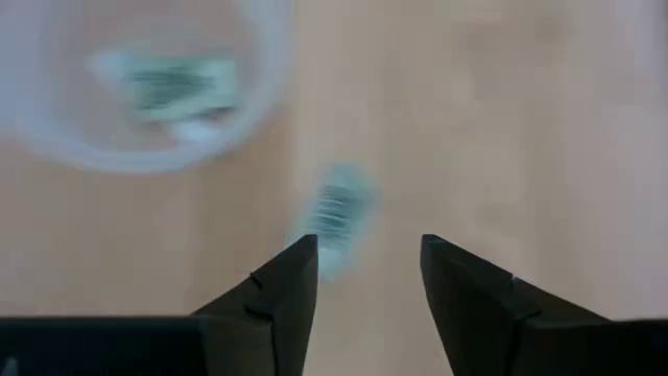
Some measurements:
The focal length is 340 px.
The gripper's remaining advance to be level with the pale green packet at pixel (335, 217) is 6.5 centimeters.
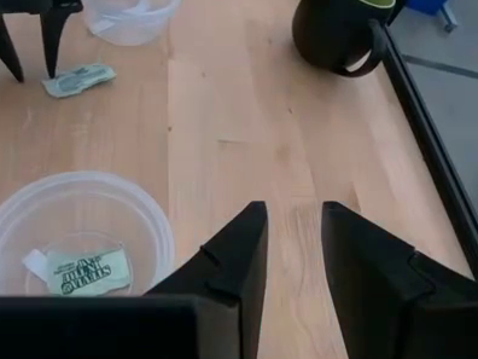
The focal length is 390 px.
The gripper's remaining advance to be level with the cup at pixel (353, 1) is 34.1 centimeters.
